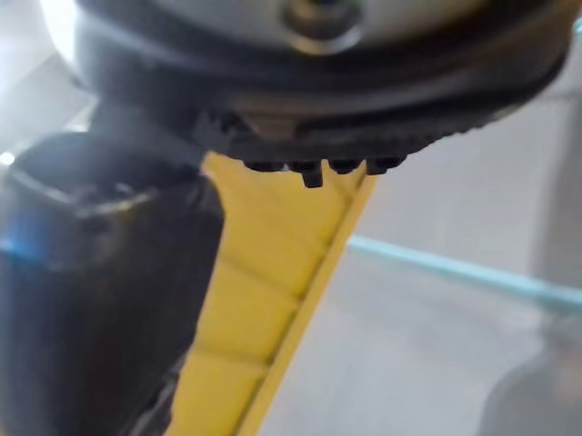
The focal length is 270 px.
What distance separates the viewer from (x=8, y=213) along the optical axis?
0.147 ft

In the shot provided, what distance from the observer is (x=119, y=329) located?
0.178ft

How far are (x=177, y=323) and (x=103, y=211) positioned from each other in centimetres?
3.2

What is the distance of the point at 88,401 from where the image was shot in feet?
0.177

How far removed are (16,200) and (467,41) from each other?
7.9cm

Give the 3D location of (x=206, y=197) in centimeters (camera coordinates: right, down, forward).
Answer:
(-2.0, -0.6, 6.2)

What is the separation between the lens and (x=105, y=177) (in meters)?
0.050

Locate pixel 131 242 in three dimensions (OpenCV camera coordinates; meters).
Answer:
(-0.031, 0.004, 0.051)

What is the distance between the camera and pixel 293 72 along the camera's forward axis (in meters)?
0.047

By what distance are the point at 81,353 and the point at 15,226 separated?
2.6 centimetres

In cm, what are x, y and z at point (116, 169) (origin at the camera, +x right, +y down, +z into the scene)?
(-3.3, -1.0, 5.1)

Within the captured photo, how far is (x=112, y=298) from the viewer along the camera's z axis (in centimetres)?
5.2

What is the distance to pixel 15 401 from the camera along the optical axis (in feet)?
0.164

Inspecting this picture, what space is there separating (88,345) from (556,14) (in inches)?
4.26

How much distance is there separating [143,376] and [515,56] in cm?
9.9

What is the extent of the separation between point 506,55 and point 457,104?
0.010m

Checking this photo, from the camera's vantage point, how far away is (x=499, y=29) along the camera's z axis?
0.045 m

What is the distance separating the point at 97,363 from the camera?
53 millimetres
